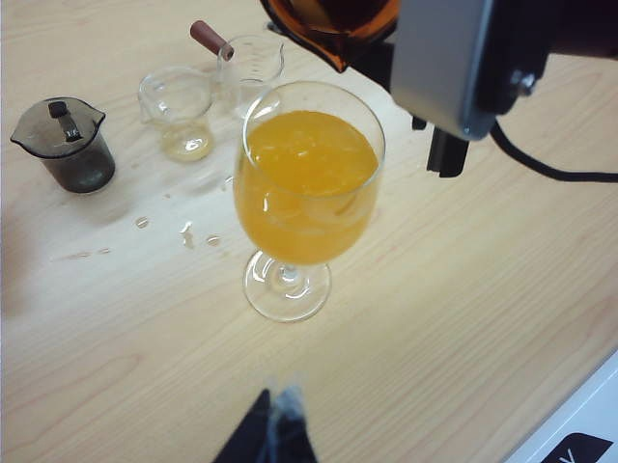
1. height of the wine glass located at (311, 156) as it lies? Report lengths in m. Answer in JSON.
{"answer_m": 0.196}
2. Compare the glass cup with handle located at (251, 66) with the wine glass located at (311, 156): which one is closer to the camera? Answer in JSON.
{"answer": "wine glass"}
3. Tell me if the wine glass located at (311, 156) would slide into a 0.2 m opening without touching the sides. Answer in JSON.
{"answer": true}
